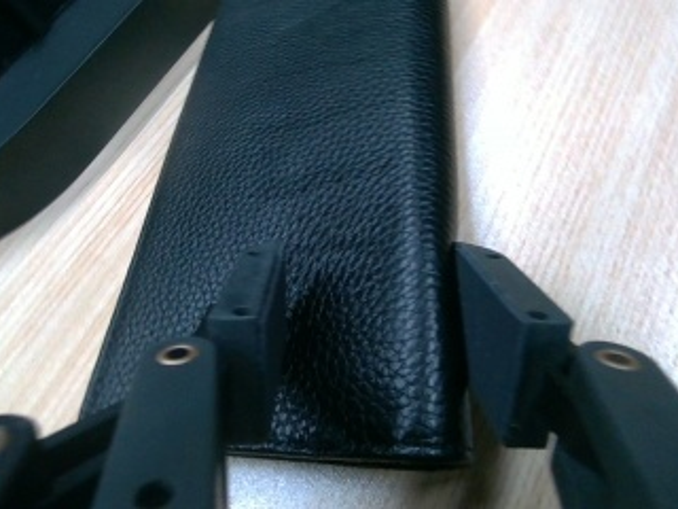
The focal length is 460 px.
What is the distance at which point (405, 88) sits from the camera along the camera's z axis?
0.410 feet

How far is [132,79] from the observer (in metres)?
0.204

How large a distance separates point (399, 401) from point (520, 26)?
0.135 metres

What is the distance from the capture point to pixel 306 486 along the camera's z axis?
0.338 feet

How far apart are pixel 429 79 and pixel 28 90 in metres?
0.249

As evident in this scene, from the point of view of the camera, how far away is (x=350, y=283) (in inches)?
3.78

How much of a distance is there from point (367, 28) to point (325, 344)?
112 mm

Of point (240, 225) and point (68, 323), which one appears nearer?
point (240, 225)

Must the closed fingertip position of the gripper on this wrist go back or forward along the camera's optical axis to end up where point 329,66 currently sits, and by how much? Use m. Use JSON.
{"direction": "forward", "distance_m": 0.035}

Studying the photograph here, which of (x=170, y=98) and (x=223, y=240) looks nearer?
(x=223, y=240)

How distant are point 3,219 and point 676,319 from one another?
0.234 m

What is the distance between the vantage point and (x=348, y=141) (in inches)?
4.79

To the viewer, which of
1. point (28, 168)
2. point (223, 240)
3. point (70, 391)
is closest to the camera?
point (223, 240)

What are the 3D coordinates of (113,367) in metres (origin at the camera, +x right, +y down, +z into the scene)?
(-0.053, 0.027, 0.106)

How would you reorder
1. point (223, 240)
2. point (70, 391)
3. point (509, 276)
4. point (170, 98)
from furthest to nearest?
point (170, 98) → point (70, 391) → point (223, 240) → point (509, 276)

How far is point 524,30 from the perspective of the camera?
6.02 inches

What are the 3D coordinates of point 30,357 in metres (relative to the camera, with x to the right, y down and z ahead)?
(-0.106, 0.035, 0.154)

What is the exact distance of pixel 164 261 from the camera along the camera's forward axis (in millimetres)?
124

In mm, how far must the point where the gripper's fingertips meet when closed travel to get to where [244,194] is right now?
43

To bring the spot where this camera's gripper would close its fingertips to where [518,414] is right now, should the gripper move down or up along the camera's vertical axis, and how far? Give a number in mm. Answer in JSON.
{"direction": "down", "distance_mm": 17}

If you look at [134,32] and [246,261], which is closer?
[246,261]

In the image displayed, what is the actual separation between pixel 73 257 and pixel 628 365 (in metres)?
0.180

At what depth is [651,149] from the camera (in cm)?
11.8

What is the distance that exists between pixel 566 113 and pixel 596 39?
3.0 centimetres

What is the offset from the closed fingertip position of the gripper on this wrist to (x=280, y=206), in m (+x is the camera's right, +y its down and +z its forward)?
(-0.021, -0.020, 0.004)

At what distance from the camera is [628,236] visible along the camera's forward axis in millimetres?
110

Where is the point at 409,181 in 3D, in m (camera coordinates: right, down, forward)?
(0.016, -0.016, 0.104)
